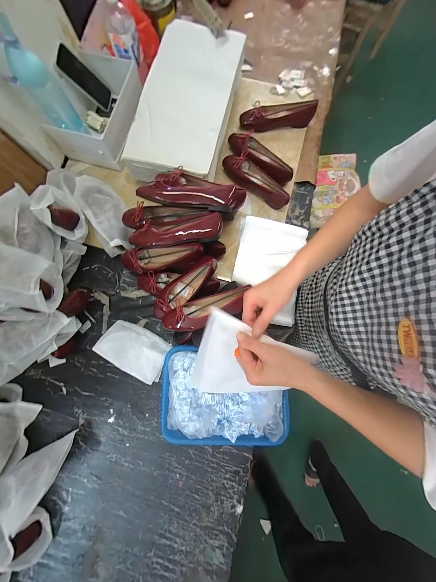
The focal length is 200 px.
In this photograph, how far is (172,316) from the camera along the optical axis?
0.555 metres

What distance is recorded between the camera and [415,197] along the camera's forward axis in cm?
20.1

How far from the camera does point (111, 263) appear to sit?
24.99 inches

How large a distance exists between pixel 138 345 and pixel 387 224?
2.019 feet

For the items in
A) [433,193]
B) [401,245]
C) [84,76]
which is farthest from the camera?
[84,76]

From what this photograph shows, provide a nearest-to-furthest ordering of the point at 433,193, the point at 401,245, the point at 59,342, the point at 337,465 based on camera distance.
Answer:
the point at 433,193 < the point at 401,245 < the point at 59,342 < the point at 337,465

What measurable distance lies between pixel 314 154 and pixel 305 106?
152 millimetres

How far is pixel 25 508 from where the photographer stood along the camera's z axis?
1.387ft

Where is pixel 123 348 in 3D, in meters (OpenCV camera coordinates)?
(-0.275, 0.168, 0.571)

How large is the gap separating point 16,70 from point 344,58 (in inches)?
74.74

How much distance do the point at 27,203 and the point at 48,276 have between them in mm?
186

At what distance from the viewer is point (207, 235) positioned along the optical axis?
1.767 ft

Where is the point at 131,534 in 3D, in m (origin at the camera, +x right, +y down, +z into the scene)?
(-0.235, 0.660, 0.530)

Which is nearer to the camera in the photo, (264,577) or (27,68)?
(27,68)

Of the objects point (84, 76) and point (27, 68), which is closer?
point (27, 68)

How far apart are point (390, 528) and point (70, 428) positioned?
1282mm

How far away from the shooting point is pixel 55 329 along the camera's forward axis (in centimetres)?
51.4

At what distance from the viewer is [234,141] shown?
673 millimetres

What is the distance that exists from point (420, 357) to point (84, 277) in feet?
2.508

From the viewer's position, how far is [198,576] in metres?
0.512

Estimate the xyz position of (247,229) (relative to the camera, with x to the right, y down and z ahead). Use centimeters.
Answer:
(9.5, -19.8, 62.7)

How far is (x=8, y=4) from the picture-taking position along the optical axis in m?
0.445
